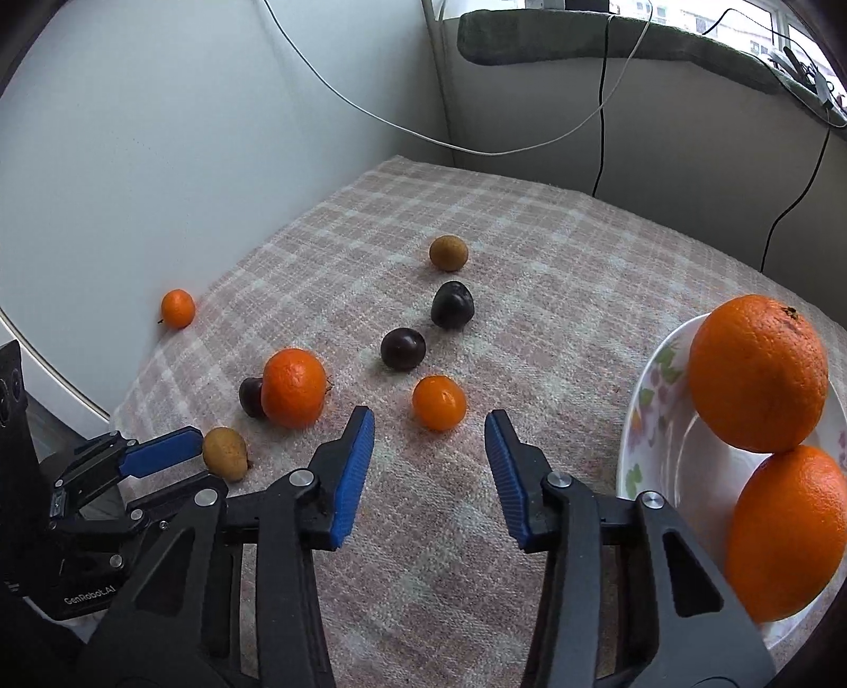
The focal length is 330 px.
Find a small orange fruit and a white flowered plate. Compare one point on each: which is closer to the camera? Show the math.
Small orange fruit: pixel (439, 402), depth ≈ 14.0 cm
White flowered plate: pixel (672, 454), depth ≈ 10.4 cm
Compare the depths: 10.4 < 14.0
Closer: white flowered plate
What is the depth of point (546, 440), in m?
0.138
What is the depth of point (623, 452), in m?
0.095
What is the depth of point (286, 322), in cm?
21.9
